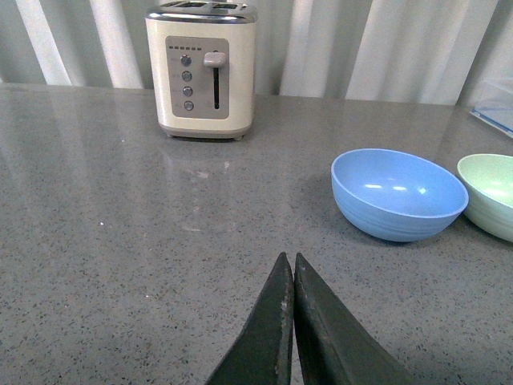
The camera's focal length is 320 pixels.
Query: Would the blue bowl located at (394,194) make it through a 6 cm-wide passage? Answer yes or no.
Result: no
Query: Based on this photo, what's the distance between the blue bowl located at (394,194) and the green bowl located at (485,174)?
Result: 12.4 cm
